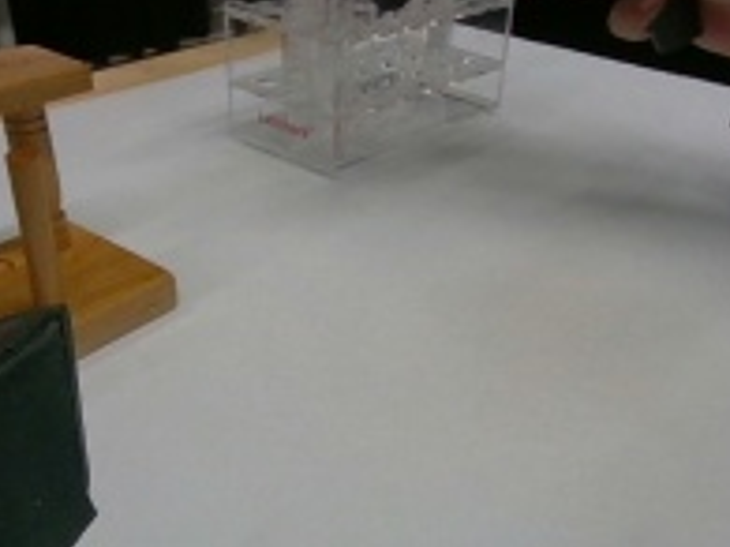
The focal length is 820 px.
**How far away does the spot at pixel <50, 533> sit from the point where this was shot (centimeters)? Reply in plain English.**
8.1 cm or so.

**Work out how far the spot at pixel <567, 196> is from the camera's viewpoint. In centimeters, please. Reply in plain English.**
Approximately 41.5 cm.

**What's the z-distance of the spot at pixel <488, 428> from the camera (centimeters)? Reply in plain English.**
It's about 25.7 cm away.

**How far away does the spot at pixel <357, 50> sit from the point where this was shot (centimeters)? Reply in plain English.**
40.9 cm, roughly.

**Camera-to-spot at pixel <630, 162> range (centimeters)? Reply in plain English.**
Close to 45.8 cm.

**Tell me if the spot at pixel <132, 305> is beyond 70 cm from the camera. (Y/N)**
N.

